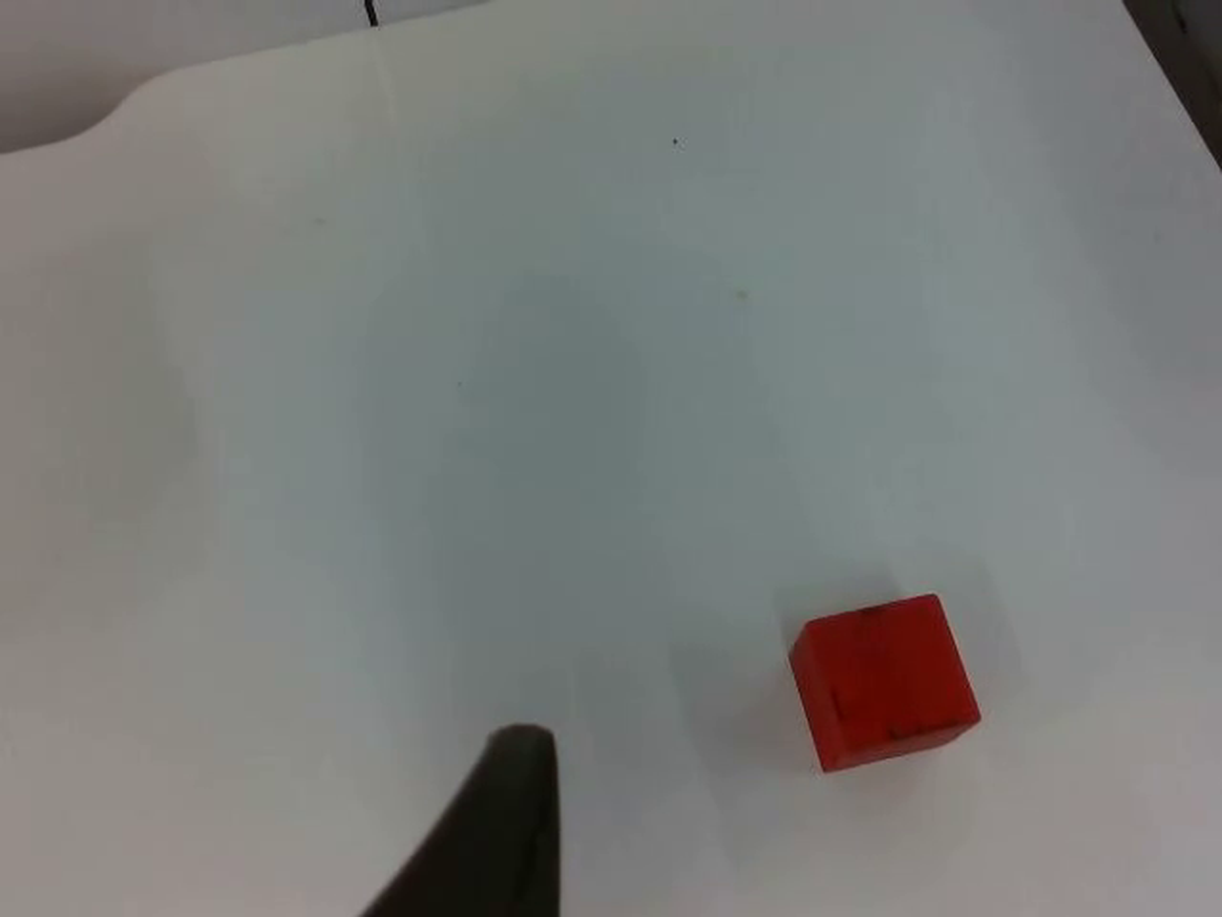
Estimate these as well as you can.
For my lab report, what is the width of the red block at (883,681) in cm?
6.3 cm.

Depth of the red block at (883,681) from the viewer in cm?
41.4 cm.

